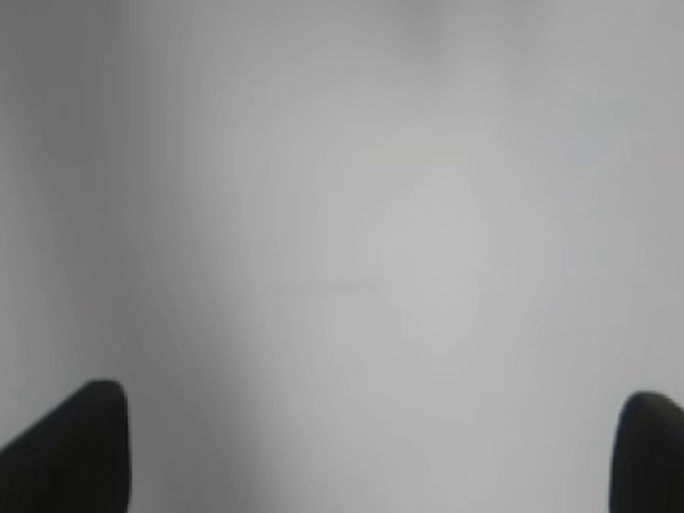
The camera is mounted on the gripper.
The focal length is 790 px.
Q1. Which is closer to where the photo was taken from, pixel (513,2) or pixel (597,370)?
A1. pixel (513,2)

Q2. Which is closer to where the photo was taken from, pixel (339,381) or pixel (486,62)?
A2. pixel (486,62)

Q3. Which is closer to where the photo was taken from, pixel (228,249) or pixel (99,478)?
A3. pixel (99,478)

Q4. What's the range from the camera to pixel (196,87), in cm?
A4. 22.8

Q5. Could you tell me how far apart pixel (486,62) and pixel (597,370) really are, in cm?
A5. 11.0

